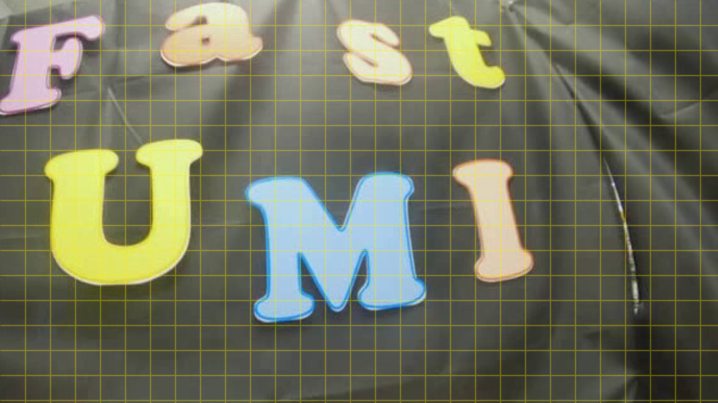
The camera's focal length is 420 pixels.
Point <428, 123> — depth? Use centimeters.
105.3 cm.

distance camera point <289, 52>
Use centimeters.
Roughly 100.8 cm from the viewpoint.

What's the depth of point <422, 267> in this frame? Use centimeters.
It's 89.5 cm away.

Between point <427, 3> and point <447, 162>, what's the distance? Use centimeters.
Roughly 68.7 cm in a straight line.

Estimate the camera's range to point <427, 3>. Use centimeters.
125.5 cm.

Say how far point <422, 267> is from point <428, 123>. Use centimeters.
Straight line: 41.9 cm.

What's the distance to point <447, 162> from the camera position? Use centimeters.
Maybe 102.4 cm.

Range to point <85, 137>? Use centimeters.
Its depth is about 76.6 cm.

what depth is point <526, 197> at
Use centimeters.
Its depth is about 105.9 cm.

